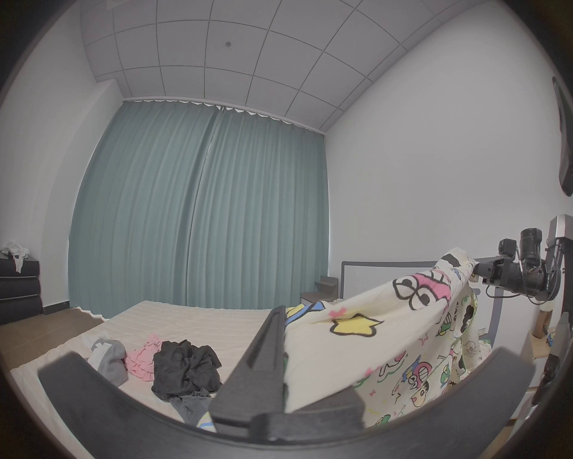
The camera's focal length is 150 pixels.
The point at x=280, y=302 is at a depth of 1.70 meters.
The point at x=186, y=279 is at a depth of 1.35 meters.
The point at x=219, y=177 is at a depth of 1.64 meters.
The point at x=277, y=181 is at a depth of 1.91 meters.
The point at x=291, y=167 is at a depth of 2.01 meters.
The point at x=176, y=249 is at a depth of 1.37 meters.
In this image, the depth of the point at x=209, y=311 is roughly 1.09 meters.
